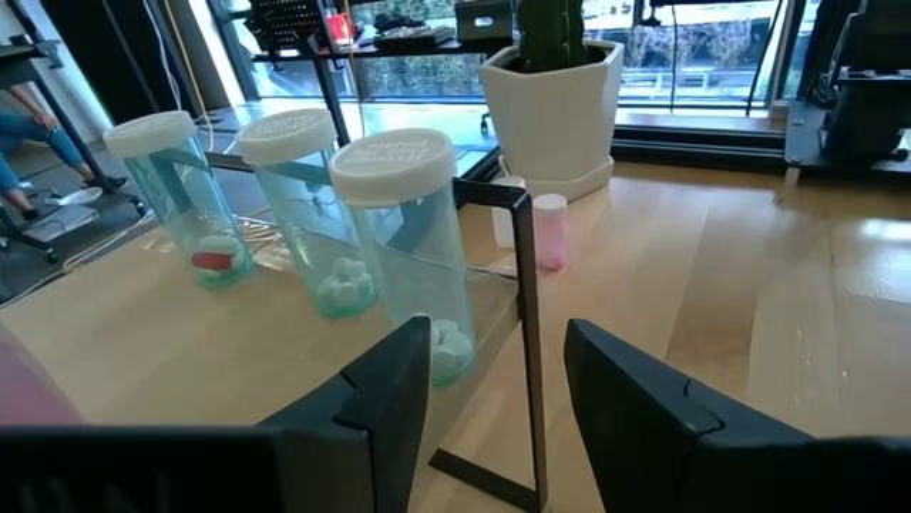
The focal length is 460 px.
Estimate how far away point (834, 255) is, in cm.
36.6
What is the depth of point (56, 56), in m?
2.224
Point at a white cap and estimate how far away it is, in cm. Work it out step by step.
Location: (393, 166)
Opposite edges: (334, 185), (453, 149)
Size in the image = √((453 − 334)² + (185 − 149)²) = 124 px
Physical size ≈ 2.7 cm
Depth = focal length × physical size ÷ size in the image = 460 × 2.7 ÷ 124 = 10.0 cm
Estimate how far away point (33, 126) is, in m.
2.511
